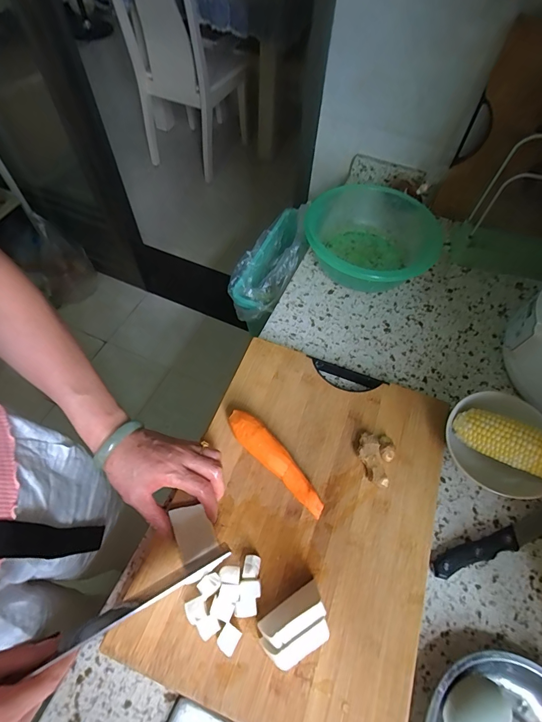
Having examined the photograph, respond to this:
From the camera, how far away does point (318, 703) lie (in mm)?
337

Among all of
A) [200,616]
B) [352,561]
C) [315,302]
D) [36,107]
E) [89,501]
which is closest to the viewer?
[200,616]

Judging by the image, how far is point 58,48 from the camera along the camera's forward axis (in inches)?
34.95

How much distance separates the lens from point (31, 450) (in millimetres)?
404

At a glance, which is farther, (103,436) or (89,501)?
(89,501)

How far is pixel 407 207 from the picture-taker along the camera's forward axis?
66.3 cm

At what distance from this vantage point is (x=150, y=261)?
166.9 centimetres

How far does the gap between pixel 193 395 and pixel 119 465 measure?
102.7cm

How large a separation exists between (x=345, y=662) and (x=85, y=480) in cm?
37.8

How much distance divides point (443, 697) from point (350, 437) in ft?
0.858

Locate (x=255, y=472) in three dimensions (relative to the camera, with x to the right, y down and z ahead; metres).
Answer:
(-0.019, 0.137, 0.443)

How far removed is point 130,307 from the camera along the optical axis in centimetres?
159.3

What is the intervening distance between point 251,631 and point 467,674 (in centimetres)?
21.2

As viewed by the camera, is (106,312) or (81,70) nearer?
(81,70)

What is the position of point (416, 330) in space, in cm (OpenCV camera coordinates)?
(23.9, -5.0, 59.4)

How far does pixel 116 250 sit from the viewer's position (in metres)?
1.471

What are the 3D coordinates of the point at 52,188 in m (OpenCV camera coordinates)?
(-0.824, -0.653, 1.367)

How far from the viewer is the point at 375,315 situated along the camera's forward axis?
60.4cm

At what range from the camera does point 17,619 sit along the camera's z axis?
0.392m

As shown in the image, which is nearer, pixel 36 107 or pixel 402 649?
pixel 402 649

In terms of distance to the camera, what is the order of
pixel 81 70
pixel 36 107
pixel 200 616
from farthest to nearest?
1. pixel 36 107
2. pixel 81 70
3. pixel 200 616

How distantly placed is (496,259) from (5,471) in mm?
790

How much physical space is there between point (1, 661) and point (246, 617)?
0.200m
